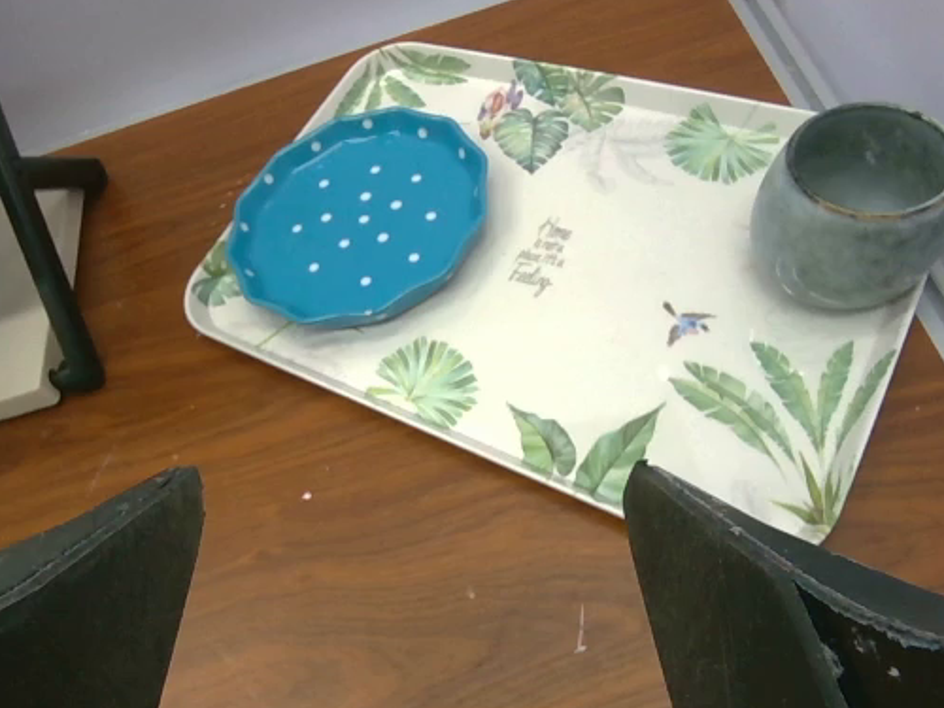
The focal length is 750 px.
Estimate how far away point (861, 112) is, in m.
0.386
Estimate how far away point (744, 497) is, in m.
0.391
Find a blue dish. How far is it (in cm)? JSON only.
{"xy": [361, 216], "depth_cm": 53.9}
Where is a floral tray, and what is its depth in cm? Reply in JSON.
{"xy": [610, 333], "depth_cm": 45.4}
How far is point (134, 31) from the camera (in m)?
0.661
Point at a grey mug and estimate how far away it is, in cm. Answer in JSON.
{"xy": [865, 168], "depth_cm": 39.6}
